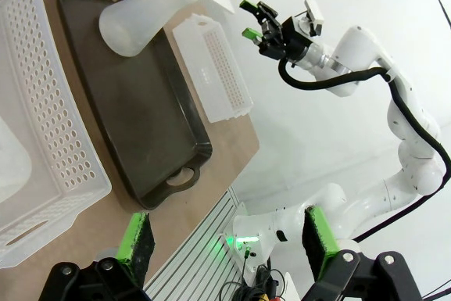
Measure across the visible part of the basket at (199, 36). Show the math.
True size ~ 27.9 cm
Edges: (191, 15), (233, 117)
Apparent size = sqrt((233 - 191)**2 + (117 - 15)**2) = 110 px
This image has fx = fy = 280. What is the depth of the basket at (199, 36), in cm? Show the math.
Distance = focal length * true size / apparent size = 280 * 27.9 / 110 = 71.0 cm
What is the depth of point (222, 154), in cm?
74.3
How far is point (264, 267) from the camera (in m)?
1.08
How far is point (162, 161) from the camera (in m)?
0.50
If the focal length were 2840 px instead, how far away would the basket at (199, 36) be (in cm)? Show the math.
Distance = focal length * true size / apparent size = 2840 * 27.9 / 110 = 720.3 cm
